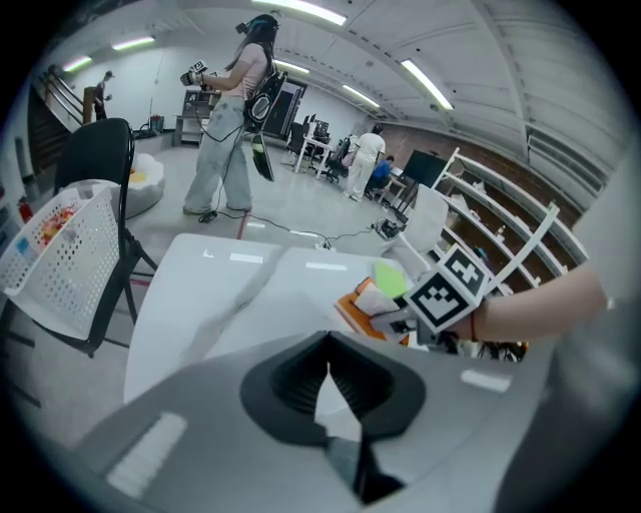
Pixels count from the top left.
Operator: Depth comparison between the surface at x=306, y=226 and the surface at x=371, y=215: which is farther?
Robot: The surface at x=371, y=215
Operator: Looking at this photo, is the surface at x=437, y=222 farther from the camera than the surface at x=296, y=231? Answer yes or no.
Robot: No
Operator: In terms of depth, which comes first from the camera: the surface at x=427, y=175 or the surface at x=363, y=299?
Robot: The surface at x=363, y=299
Operator: distance camera the surface at x=340, y=152
No need to be exact.
Robot: About 2.9 meters
Operator: Any idea how far the surface at x=437, y=222 is from the surface at x=296, y=231? No need to be exact.
Robot: About 1.2 meters
